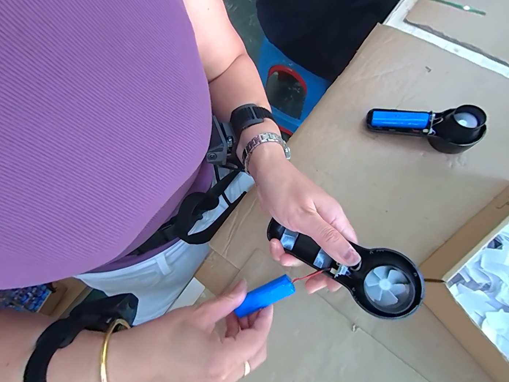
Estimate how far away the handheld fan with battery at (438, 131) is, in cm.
36.7
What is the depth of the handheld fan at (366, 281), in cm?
24.9
